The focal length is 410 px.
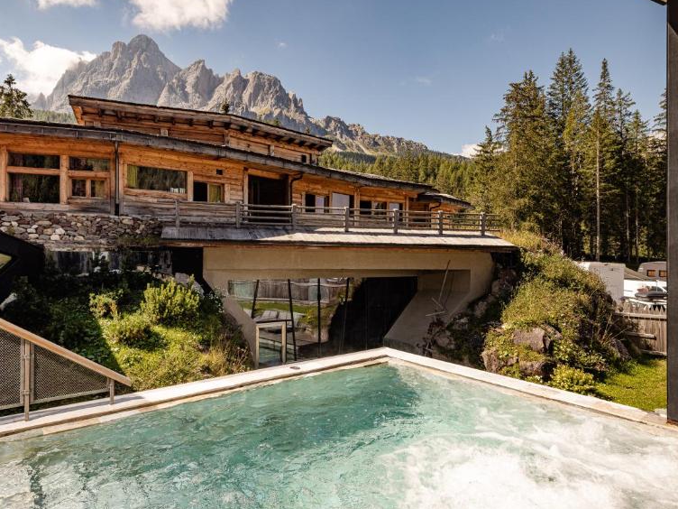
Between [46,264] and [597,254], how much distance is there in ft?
140

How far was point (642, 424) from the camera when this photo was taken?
676cm

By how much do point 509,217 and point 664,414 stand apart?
35087mm

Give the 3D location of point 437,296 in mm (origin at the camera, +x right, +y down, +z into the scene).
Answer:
(4746, 2063, 20660)

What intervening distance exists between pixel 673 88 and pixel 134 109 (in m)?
20.6

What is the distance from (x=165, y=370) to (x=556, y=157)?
40474 mm

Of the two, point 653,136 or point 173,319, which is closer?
point 173,319

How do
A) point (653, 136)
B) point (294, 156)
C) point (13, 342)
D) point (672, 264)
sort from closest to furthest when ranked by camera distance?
point (13, 342) < point (672, 264) < point (294, 156) < point (653, 136)

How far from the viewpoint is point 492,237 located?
20864 mm

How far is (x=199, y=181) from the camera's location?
56.8 ft

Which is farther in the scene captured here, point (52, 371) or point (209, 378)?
point (209, 378)

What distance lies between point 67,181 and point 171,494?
13.8m

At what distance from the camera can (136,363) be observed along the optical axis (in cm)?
896

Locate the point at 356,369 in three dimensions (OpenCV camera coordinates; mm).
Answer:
(378, 2721, 9773)

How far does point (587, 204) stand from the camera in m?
41.0

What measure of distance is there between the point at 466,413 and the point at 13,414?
7575 millimetres

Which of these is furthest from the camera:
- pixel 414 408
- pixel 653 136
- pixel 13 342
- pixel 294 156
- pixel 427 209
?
pixel 653 136

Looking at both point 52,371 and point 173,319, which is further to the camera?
point 173,319

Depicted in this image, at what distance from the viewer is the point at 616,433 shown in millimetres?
6696

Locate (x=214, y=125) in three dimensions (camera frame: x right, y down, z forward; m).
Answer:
(-6.65, -6.78, 21.24)

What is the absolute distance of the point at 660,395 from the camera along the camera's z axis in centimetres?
1416

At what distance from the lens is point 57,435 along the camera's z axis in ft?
18.1

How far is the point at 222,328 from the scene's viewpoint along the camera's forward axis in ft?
37.7
